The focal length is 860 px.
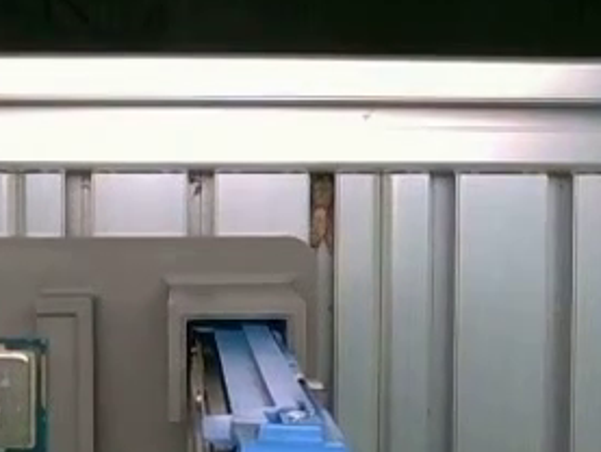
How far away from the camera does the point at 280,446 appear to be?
133 millimetres

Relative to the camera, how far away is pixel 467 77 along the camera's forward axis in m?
0.285

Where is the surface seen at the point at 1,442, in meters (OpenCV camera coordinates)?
(-0.091, 0.066, 0.258)

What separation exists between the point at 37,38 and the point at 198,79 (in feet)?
2.825

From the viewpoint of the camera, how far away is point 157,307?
0.272 m

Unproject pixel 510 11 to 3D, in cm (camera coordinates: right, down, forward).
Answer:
(27.3, -28.0, 113.0)

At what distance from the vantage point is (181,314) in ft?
0.783

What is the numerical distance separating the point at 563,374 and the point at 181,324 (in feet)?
0.446

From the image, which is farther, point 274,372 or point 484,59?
point 484,59

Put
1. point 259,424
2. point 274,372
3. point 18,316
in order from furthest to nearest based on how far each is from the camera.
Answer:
point 18,316 > point 274,372 > point 259,424

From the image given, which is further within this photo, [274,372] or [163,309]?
[163,309]

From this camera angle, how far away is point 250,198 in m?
0.281

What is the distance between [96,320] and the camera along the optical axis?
0.268m

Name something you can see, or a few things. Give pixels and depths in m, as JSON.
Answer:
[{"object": "disk", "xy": [270, 390], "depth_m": 0.174}, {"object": "grey fixture plate", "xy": [120, 274], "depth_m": 0.270}]

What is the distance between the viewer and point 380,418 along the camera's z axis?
0.292 meters

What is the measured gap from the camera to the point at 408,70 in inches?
11.14

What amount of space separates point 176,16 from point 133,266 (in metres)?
0.860

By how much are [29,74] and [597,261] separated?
0.198 metres
